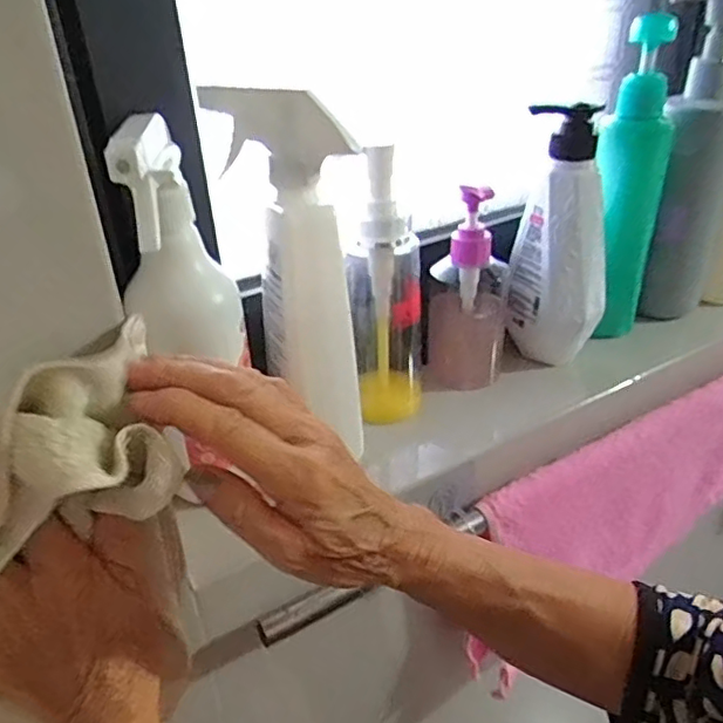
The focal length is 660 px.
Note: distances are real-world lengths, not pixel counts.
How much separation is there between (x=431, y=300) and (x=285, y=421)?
270 mm

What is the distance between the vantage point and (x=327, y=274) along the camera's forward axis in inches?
16.20

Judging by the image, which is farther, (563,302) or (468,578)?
(563,302)

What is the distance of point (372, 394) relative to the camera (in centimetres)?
52.8

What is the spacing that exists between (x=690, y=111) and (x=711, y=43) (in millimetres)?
58

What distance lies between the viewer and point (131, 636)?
0.30 m

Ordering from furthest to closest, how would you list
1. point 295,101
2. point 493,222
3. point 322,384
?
point 493,222, point 322,384, point 295,101

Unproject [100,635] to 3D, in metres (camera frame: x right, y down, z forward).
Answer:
(-0.119, 0.125, 0.290)

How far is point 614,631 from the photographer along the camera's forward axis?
0.34 metres

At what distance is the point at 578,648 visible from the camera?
0.33 metres

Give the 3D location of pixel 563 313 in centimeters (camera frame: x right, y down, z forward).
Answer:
(16.4, -3.8, 54.8)

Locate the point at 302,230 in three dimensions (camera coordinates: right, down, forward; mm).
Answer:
(-35, -77, 397)

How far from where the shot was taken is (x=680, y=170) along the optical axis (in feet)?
1.94

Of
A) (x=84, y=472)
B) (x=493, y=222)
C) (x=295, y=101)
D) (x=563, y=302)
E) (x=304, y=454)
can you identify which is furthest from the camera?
(x=493, y=222)

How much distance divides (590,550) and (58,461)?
0.47m

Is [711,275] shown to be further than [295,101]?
Yes

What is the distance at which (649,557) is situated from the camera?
64.6 centimetres

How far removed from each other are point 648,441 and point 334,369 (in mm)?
284

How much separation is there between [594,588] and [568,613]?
1.12 inches

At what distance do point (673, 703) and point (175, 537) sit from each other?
0.891 ft

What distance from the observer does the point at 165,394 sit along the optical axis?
276 millimetres

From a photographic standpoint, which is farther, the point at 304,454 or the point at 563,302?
the point at 563,302

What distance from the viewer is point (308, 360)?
43.2 centimetres
